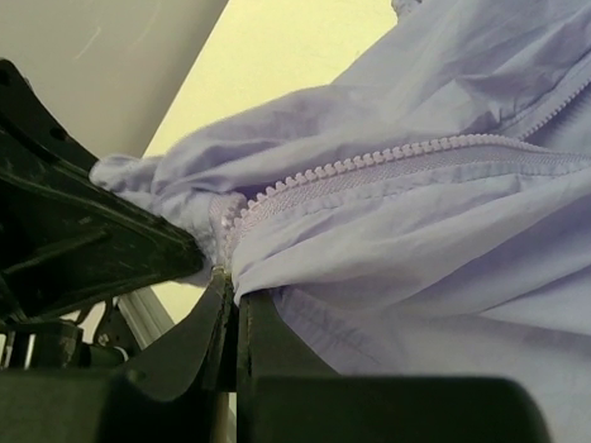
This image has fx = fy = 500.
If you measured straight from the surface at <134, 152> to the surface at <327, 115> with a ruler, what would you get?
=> Roughly 65.8 cm in a straight line.
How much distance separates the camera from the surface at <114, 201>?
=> That's 17.3 cm.
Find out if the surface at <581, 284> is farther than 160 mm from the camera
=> Yes
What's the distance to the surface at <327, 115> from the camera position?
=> Maybe 18.6 cm.
